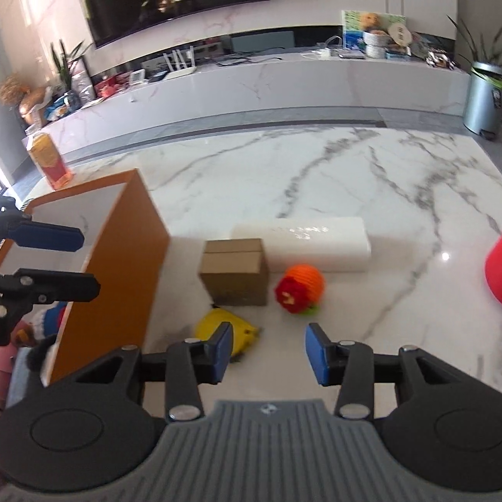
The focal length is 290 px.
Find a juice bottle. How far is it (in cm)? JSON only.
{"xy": [42, 150], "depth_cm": 48.1}
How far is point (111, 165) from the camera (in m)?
0.575
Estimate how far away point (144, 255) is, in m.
0.313
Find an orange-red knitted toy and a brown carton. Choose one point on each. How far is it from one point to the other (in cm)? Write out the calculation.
Orange-red knitted toy: at (299, 290), depth ≈ 26.0 cm
Brown carton: at (233, 267), depth ≈ 26.7 cm
Gap in the image plane ≈ 6.4 cm
Depth gap = 26.7 - 26.0 = 0.7 cm
Distance = sqrt(gap in the image plane^2 + depth gap^2) = sqrt(6.4^2 + 0.7^2) = 6.4 cm
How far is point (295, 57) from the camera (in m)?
1.387
